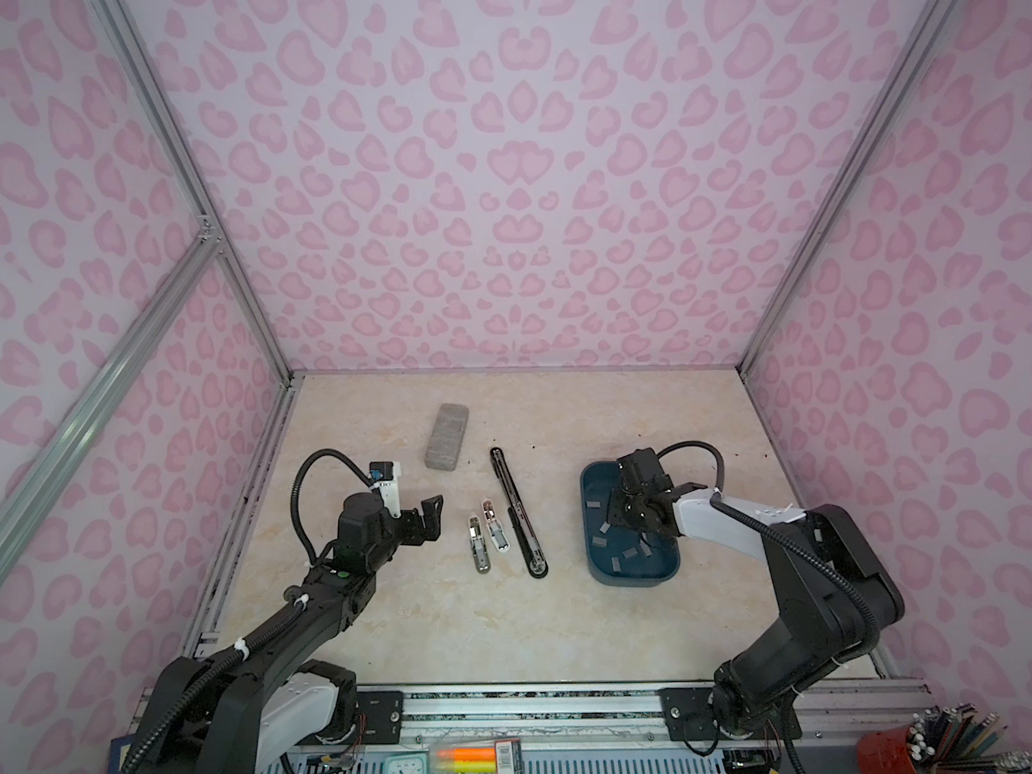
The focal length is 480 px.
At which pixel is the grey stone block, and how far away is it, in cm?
(444, 446), 105.0 cm
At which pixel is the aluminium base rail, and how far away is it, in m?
(831, 711), 0.760 m
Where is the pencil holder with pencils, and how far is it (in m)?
(949, 738), 0.624 m
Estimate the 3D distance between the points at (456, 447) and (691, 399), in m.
0.593
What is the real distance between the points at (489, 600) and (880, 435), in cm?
76.1
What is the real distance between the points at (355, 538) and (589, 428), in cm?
63.9
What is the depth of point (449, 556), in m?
0.921
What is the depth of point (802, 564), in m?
0.475
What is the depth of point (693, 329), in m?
1.181
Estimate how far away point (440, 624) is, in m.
0.842
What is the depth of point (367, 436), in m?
1.108
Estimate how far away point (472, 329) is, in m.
1.177
